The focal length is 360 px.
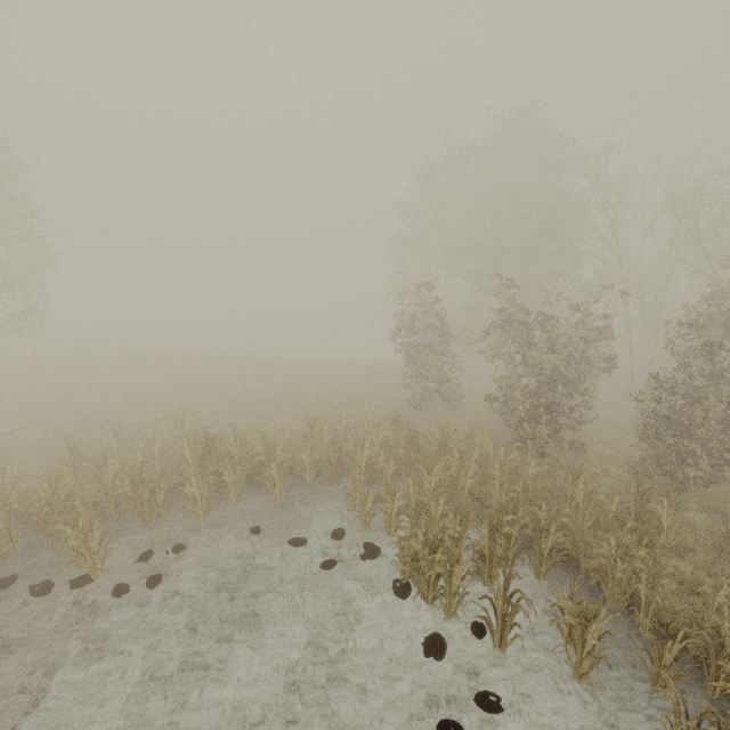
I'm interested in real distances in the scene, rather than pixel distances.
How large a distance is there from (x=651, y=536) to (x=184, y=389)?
20058 mm

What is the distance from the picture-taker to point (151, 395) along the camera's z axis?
18078 mm

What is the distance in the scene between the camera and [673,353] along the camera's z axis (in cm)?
1130

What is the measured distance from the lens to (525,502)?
976 centimetres

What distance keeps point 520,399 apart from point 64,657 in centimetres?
1187

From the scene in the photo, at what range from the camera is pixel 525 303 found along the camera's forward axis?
2069 cm

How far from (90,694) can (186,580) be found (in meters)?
2.27

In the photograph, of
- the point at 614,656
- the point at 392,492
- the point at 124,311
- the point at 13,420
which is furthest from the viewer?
the point at 124,311

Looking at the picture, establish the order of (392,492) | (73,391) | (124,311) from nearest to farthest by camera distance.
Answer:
(392,492), (73,391), (124,311)

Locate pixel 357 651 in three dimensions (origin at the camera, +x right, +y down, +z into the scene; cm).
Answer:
(-13, 519, 661)

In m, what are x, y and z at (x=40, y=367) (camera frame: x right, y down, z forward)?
(-20.88, 0.18, 23.48)

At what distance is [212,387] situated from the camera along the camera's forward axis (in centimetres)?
1986

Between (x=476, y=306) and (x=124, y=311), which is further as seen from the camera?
(x=124, y=311)

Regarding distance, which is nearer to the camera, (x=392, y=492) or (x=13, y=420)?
(x=392, y=492)

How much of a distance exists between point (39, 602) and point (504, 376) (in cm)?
1359

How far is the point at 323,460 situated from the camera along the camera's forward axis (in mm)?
11695

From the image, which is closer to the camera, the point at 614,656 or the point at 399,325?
the point at 614,656

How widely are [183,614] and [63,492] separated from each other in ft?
15.4

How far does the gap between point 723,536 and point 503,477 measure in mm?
4638

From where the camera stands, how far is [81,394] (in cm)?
1809

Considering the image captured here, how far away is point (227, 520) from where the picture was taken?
9883 mm

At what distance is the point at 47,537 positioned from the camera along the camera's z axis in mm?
8625
